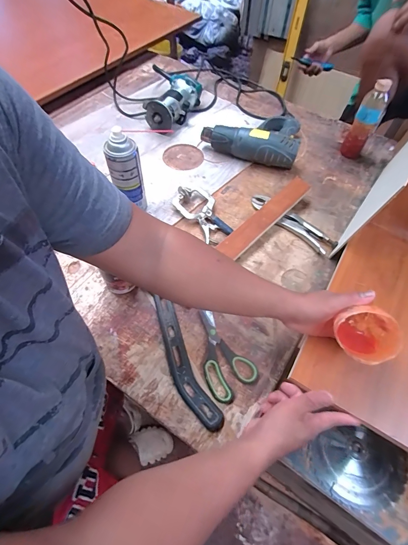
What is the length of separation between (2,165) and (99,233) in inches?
4.22

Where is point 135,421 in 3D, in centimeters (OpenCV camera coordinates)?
(-25.1, 54.4, 105.0)

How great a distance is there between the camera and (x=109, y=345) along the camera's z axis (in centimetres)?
51.4

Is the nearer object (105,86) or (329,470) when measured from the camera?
(329,470)

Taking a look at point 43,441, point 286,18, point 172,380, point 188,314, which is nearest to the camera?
point 43,441

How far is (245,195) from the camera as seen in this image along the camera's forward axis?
2.363ft

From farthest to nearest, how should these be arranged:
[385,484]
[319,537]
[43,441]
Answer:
[319,537] → [385,484] → [43,441]

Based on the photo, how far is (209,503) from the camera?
1.028 feet

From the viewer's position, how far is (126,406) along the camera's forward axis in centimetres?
107.6

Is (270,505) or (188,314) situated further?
(270,505)

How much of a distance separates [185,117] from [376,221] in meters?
0.586

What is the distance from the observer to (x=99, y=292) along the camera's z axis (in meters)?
0.569

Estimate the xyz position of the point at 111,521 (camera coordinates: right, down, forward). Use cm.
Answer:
(-9.0, 24.3, 28.1)

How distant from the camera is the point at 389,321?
1.364ft

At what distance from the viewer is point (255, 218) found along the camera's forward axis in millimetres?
650

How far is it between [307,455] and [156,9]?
159.8cm

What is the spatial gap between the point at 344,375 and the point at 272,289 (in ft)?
0.559

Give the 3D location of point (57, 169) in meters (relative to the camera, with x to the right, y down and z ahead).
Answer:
(-0.132, -0.093, 0.260)

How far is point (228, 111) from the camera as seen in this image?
90.5 centimetres

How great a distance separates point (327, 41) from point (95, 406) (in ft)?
4.468

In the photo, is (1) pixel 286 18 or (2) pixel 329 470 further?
(1) pixel 286 18

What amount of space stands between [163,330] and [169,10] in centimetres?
129.4

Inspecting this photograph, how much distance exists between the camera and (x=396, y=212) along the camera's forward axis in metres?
0.663
